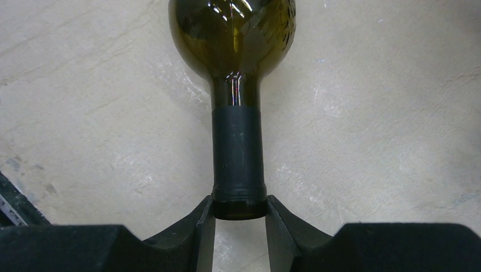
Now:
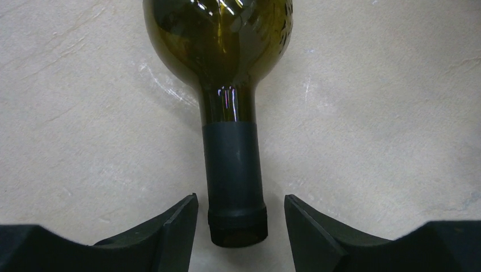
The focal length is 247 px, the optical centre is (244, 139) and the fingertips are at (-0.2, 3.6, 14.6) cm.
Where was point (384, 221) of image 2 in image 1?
[378, 213]
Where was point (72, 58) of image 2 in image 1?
[122, 57]
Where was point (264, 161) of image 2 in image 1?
[274, 152]
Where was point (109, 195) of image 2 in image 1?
[143, 172]
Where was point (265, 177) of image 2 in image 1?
[275, 165]
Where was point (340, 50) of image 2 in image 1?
[347, 61]
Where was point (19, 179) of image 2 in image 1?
[72, 153]
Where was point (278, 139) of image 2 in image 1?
[288, 134]
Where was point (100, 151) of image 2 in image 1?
[138, 134]
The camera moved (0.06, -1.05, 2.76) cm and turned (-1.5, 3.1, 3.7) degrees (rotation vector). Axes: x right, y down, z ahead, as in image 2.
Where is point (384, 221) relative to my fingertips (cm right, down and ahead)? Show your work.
Match in image 1: (378, 213)
Lens distortion: small
Corrected for the turn = (378, 213) rotated by (1.5, -3.1, -3.7) degrees = (364, 196)
Parallax in y = 196 - 221 = -25 px
Pixels from centre = 196 - 139 = 57 px
Depth = (focal length × move down - pixels from centre × move ahead) / parallax = (247 × (-1.05) - 57 × 2.76) / (-25) = (-259.35 - 157.32) / (-25) = -416.67 / (-25) = 16.7 cm
Right of the camera = (x - centre x) × depth / focal length = (384 - 244) × 16.7 / 247 = 9.5 cm
Down from the camera = (y - centre y) × depth / focal length = (221 - 139) × 16.7 / 247 = 5.5 cm
From the fingertips = (right, down, depth) - fingertips = (9.5, 5.5, 16.7) - (-0.2, 3.6, 14.6) = (9.7, 1.9, 2.1) cm
Between the fingers? no
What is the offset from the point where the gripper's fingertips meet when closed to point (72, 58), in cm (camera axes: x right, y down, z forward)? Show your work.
Match in image 1: (122, 57)
Lens distortion: small
Corrected for the turn = (122, 57) rotated by (1.5, -3.1, -3.7) degrees = (98, 56)
Parallax in x = 98 - 72 = 26 px
Pixels from centre = 98 - 244 = -146 px
Depth = (focal length × move right - pixels from centre × move ahead) / parallax = (247 × 0.06 - (-146) × 2.76) / 26 = (14.82 - (-402.96)) / 26 = 417.78 / 26 = 16.1 cm
Right of the camera ≈ -11.4 cm
Down from the camera ≈ -5.3 cm
From the fingertips = (right, down, depth) - fingertips = (-11.4, -5.3, 16.1) - (-0.2, 3.6, 14.6) = (-11.2, -8.9, 1.5) cm
Between the fingers? no
